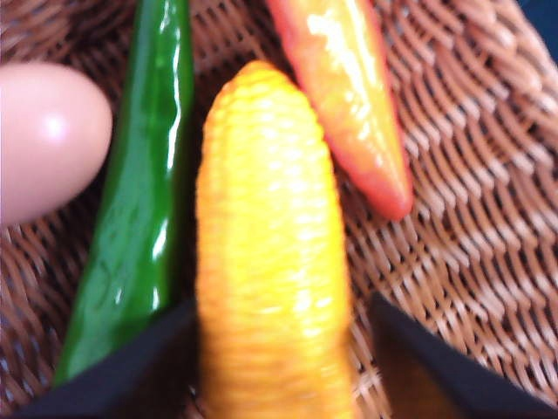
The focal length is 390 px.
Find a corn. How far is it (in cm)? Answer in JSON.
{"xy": [271, 262], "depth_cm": 10.3}
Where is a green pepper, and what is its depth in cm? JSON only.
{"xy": [139, 200], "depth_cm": 12.4}
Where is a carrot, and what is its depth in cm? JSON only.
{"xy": [349, 96], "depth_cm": 12.2}
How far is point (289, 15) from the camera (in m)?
0.119
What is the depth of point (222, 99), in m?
0.118
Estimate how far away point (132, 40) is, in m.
0.131
